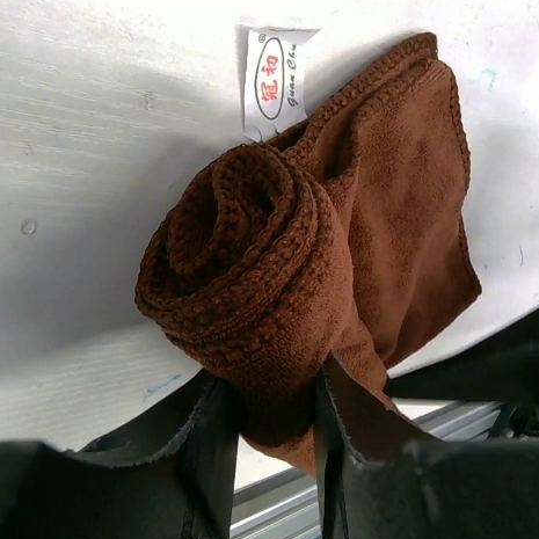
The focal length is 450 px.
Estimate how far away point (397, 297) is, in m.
0.201
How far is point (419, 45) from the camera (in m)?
0.160
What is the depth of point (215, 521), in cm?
9.0
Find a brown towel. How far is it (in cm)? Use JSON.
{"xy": [315, 242], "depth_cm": 11.2}
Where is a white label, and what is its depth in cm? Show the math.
Location: (277, 55)
Edge pixels: (273, 135), (282, 29)
Apparent span = sqrt((282 - 273)^2 + (135 - 29)^2) = 106 px
Physical span ≈ 3.2 cm
Depth = focal length * physical span / apparent span = 450 * 3.2 / 106 = 13.6 cm
